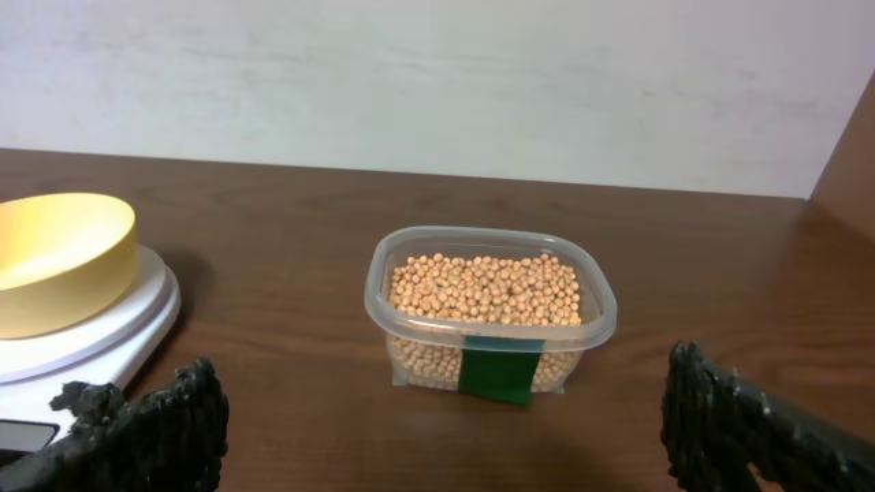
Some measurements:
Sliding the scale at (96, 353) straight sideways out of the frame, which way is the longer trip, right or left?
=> Right.
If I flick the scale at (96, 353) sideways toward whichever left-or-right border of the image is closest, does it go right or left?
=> Left.
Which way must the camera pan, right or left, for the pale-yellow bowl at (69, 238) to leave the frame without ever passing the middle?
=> Right.
